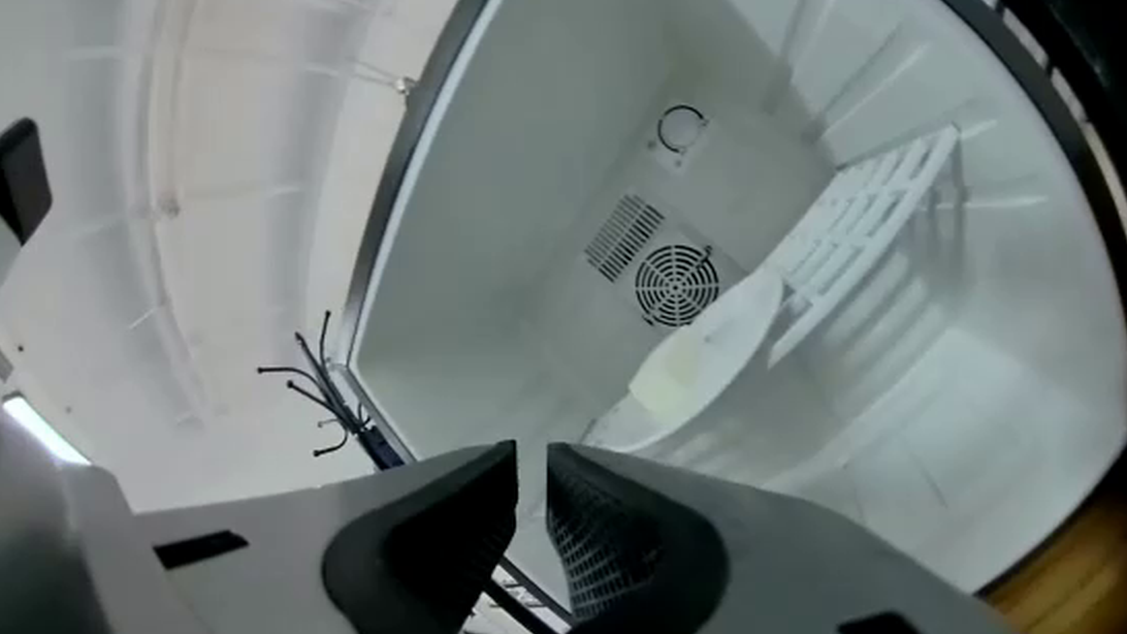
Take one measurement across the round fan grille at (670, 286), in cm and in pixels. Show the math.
Real span ≈ 8.0 cm
Edges: (639, 297), (715, 272)
Apparent span = √((715 − 639)² + (297 − 272)²) = 80 px
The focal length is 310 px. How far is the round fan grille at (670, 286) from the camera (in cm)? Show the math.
Depth = focal length × real span ÷ apparent span = 310 × 8.0 ÷ 80 = 31.0 cm
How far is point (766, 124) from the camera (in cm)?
22.5
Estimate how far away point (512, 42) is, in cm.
15.9
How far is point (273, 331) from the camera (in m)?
2.99
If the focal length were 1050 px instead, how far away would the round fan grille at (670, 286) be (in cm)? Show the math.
Depth = focal length × real span ÷ apparent span = 1050 × 8.0 ÷ 80 = 105.0 cm
